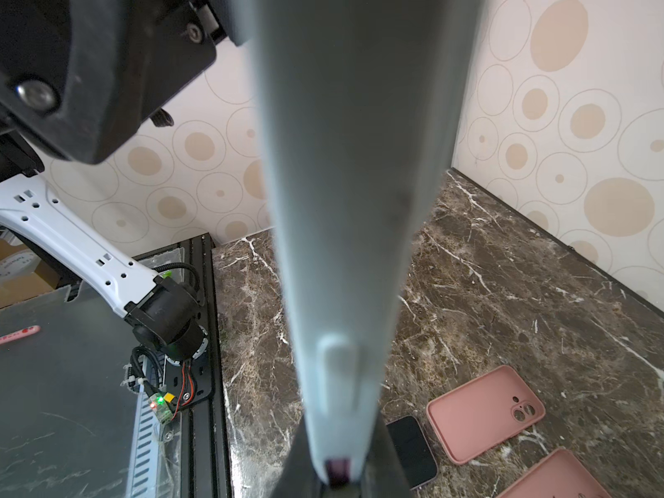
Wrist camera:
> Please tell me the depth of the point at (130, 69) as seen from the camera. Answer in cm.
6.6 cm.
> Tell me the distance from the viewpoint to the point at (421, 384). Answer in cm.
41.9 cm.
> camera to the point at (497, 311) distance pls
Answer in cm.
48.8 cm.
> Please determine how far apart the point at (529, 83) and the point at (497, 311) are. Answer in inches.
18.1 in.
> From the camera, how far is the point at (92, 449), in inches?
16.3 in.
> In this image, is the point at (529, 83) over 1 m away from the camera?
No.
